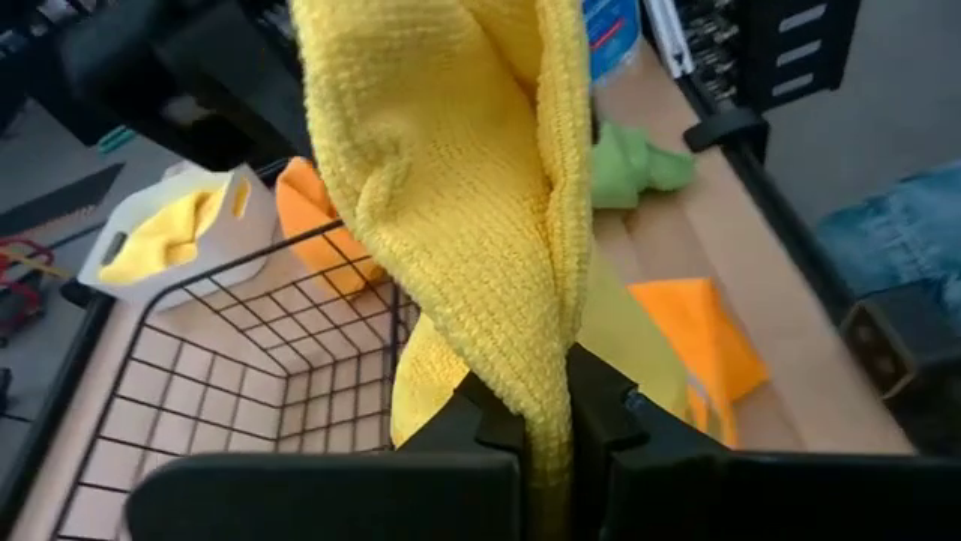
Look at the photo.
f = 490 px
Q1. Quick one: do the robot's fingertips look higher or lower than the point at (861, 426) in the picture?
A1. higher

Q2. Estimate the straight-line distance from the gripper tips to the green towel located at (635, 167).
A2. 31.0 cm

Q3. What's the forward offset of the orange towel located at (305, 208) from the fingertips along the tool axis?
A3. 31.4 cm

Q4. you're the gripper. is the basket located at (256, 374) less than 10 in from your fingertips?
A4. no

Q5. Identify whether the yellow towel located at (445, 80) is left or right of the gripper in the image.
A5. left

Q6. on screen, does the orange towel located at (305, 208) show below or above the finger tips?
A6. above

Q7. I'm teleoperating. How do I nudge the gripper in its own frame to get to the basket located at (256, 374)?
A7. left by 22.9 cm; down by 19.0 cm; forward by 30.4 cm

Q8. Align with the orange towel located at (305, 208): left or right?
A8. left

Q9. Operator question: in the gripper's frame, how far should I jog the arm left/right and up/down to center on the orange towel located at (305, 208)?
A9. left by 16.5 cm; down by 3.2 cm

